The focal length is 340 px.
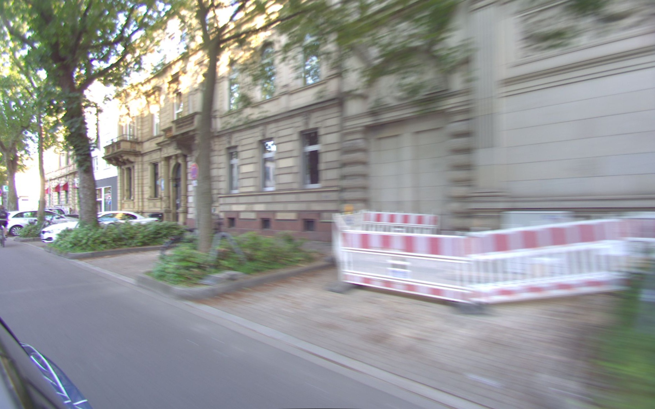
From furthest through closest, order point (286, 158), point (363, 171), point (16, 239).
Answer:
point (16, 239) > point (286, 158) > point (363, 171)

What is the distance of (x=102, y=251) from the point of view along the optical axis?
10.5 m

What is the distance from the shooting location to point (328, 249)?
10337 millimetres

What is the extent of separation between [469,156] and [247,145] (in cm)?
959

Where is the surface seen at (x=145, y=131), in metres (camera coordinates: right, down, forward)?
(-11.80, -4.67, 22.74)

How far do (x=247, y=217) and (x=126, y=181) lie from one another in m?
15.1

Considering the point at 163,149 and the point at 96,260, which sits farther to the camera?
the point at 163,149

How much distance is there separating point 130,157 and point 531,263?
24544mm

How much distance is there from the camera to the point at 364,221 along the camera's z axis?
10.1m

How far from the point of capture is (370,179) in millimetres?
11120

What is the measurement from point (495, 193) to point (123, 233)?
11542 mm

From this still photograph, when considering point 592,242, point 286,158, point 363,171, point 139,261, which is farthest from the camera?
point 286,158

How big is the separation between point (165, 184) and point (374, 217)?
14.8m

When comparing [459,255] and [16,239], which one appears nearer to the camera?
[459,255]

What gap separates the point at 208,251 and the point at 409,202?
6.02m

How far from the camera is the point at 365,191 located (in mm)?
11071

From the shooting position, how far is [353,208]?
11034 millimetres

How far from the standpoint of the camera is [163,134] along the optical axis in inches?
784

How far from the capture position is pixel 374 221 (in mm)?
10202

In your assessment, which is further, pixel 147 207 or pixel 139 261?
pixel 147 207

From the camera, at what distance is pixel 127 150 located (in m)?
22.8

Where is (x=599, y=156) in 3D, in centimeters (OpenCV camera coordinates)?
(576, -94, 707)

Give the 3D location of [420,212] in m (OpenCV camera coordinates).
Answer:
(2.88, 0.25, 10.00)
